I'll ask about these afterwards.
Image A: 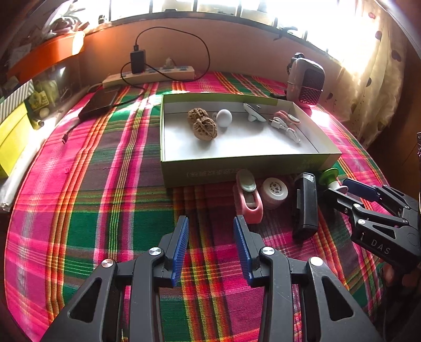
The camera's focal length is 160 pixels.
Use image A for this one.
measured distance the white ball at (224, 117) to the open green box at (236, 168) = 9.7 centimetres.
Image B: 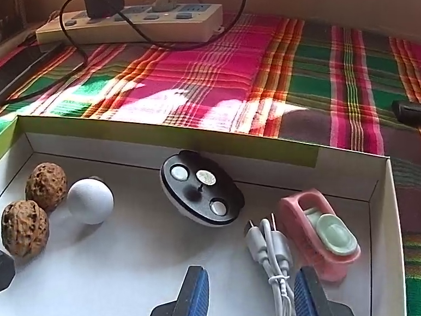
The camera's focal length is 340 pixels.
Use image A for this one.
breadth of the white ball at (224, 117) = 2.4 centimetres.
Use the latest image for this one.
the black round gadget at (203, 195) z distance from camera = 16.6 centimetres.
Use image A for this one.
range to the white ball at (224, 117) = 21.2 centimetres.
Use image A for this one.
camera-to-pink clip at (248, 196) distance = 13.4 centimetres.
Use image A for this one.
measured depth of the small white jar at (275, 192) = 14.1 centimetres.
